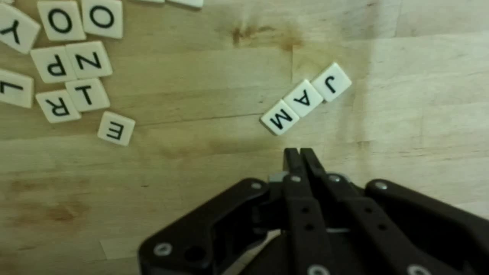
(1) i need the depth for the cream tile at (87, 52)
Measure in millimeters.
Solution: Around 150mm
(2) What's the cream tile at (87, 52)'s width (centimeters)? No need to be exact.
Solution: Around 2cm
